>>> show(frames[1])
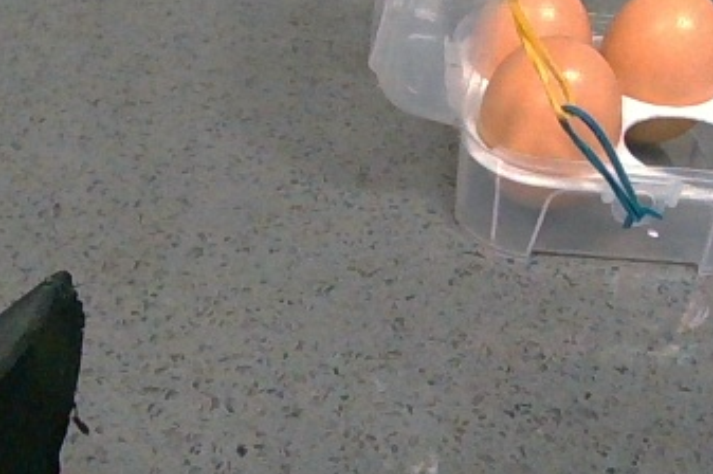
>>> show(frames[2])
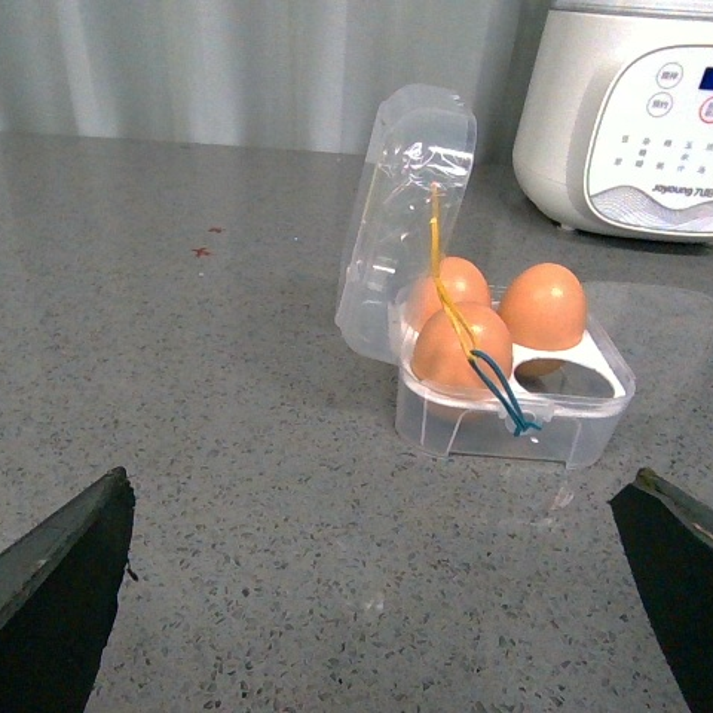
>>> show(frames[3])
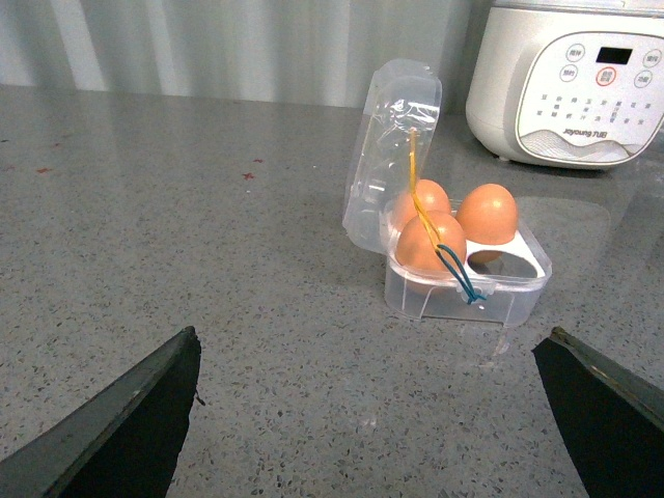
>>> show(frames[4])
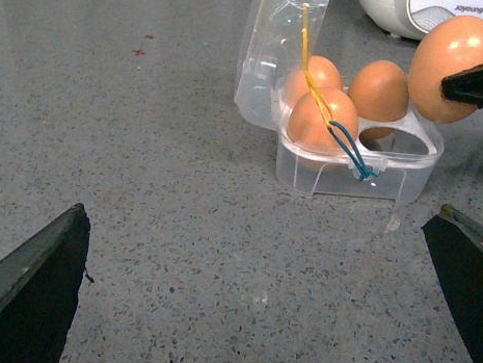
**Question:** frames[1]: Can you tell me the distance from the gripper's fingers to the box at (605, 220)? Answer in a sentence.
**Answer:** The straight-line distance between the gripper tips and the box at (605, 220) is 15.7 centimetres.

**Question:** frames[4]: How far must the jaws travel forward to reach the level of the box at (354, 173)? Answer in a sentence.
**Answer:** The approach depth from the fingertips to the box at (354, 173) is about 11.7 centimetres.

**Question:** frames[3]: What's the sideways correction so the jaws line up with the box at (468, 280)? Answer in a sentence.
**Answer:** The left-right offset of the box at (468, 280) with respect to the end effector is 6.8 centimetres right.

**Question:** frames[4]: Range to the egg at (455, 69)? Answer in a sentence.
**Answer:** Measured from the camera, the egg at (455, 69) is 21.0 centimetres away.

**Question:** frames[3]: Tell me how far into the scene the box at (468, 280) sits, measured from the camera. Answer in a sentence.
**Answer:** Judging by eye, the box at (468, 280) is 23.0 centimetres from the camera.

